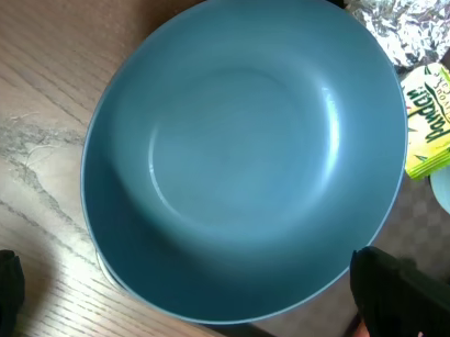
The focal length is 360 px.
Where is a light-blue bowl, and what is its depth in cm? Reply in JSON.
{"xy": [245, 148], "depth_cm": 25.5}
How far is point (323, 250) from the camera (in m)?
0.251
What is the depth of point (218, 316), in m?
0.225
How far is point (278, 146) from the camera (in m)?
0.259
